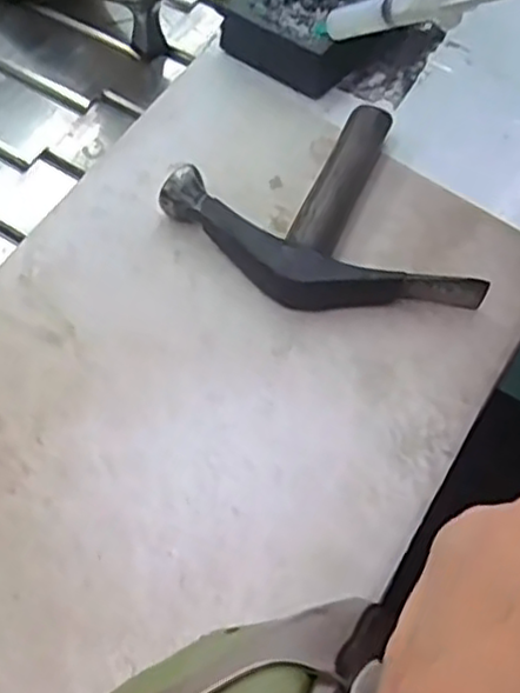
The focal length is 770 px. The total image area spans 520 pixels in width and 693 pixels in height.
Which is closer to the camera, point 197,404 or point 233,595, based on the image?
point 233,595

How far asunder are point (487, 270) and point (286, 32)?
18.2 cm

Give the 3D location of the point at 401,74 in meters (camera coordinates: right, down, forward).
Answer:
(0.085, -0.167, 0.488)

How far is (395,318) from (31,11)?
0.404m

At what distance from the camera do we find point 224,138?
453 mm

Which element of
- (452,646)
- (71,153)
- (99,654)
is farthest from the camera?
(71,153)

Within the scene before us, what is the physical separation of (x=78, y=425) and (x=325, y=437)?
0.119 meters

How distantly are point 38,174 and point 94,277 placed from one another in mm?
144

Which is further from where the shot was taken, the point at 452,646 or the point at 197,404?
the point at 197,404

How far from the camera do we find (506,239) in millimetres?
430

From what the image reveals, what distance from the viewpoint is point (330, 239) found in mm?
405

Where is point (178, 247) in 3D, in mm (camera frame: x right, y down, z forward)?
(-46, -54, 417)

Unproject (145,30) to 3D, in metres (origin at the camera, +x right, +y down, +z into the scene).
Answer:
(-0.084, -0.227, 0.548)

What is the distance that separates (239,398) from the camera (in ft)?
1.241

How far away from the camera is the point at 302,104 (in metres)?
0.473

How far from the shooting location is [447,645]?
0.173 metres

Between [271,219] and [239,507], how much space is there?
0.166m

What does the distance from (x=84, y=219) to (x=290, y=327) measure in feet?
0.431

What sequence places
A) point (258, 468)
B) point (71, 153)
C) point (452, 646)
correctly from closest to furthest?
point (452, 646) < point (258, 468) < point (71, 153)

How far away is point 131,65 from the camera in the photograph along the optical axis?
1.873 feet

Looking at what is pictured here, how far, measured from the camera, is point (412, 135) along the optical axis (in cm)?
46.8

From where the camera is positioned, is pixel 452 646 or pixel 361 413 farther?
pixel 361 413

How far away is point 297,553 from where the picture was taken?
0.344 metres
